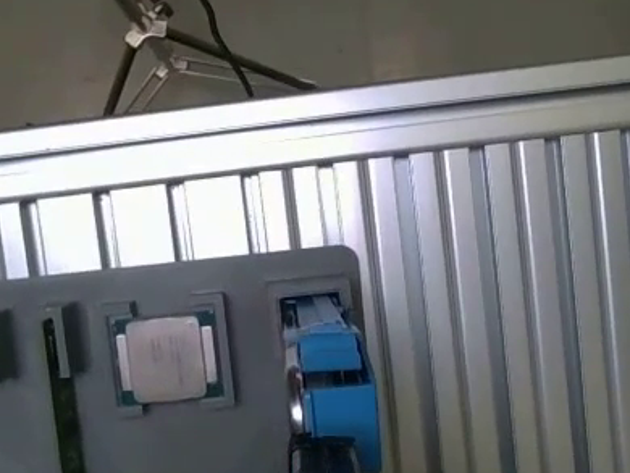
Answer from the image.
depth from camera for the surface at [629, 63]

It's about 0.350 m away.

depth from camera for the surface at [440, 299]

It's about 0.342 m away.

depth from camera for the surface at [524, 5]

It's about 1.147 m away.

